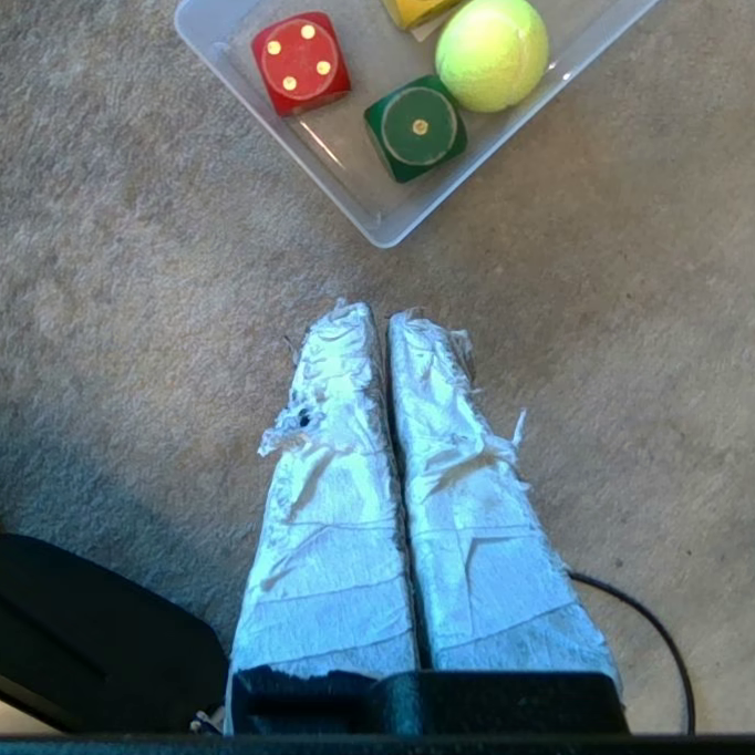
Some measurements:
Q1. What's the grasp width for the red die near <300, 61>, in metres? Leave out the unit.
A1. 0.049

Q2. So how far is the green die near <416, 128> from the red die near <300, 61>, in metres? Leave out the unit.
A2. 0.078

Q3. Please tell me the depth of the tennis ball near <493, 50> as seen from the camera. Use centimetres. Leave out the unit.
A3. 40.2

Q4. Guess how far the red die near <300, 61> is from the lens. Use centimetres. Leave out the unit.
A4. 41.5

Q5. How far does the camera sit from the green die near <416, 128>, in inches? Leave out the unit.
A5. 16.6

